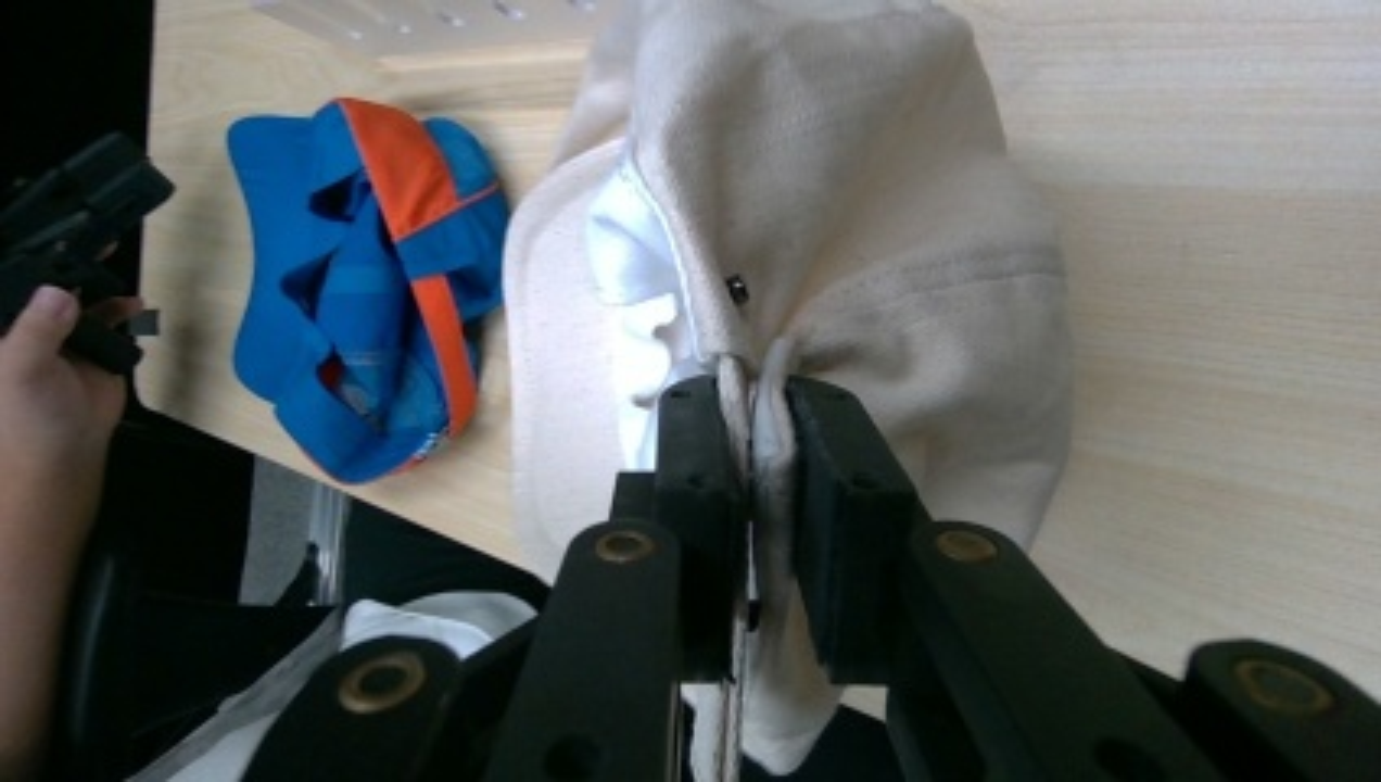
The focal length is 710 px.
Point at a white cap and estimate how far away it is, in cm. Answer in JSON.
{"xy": [848, 213], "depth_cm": 12.3}
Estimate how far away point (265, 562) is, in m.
1.56
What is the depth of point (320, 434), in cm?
36.5
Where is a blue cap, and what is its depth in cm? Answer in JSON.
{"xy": [369, 268], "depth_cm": 34.3}
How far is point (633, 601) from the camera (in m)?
0.06
